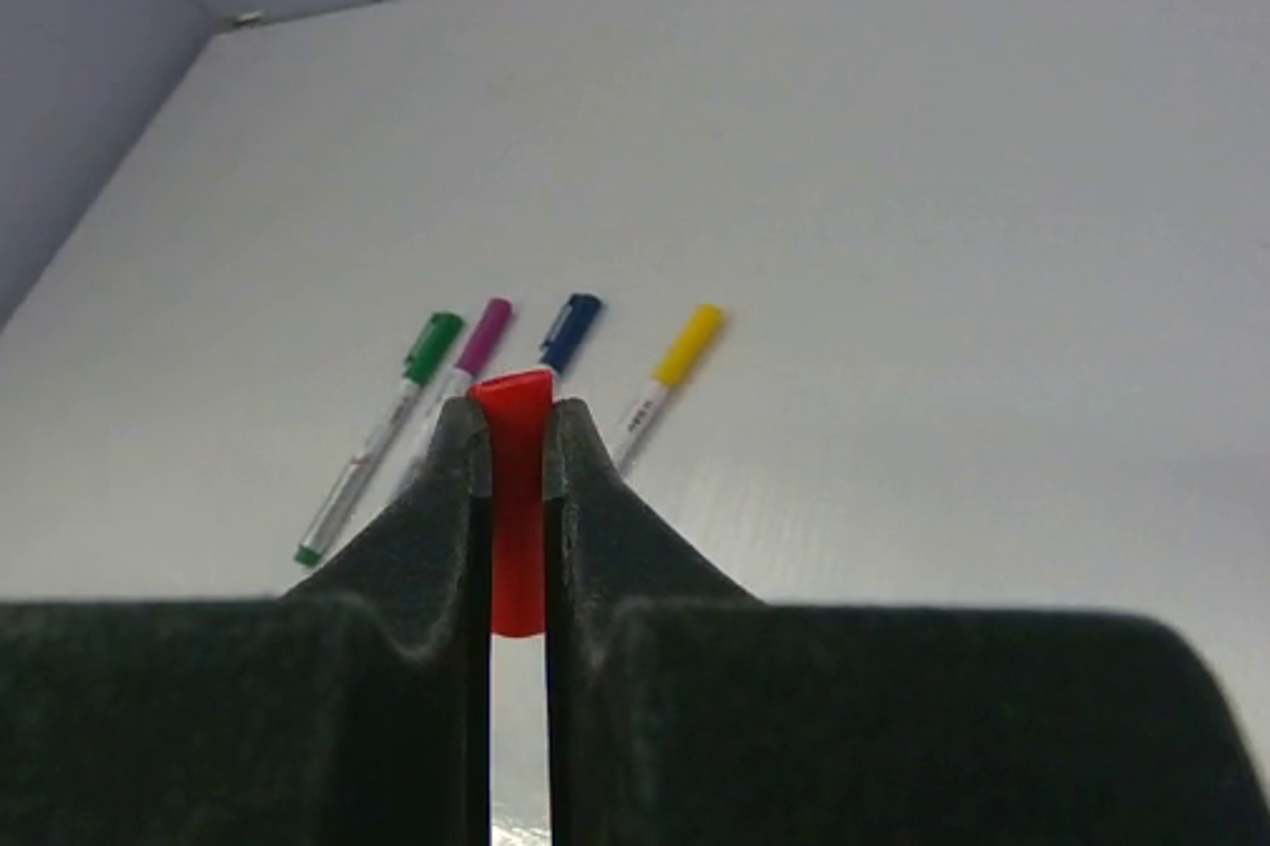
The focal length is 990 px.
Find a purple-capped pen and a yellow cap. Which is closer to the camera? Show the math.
Purple-capped pen: pixel (480, 342), depth ~ 47.8 cm
Yellow cap: pixel (704, 322), depth ~ 42.0 cm
Depths: 42.0 < 47.8
Answer: yellow cap
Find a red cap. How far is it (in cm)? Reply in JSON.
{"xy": [515, 402], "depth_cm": 13.6}
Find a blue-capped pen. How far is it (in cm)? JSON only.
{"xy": [565, 335], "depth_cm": 45.2}
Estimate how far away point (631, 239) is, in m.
0.483
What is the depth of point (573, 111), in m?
0.569
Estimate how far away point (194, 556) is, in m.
0.493
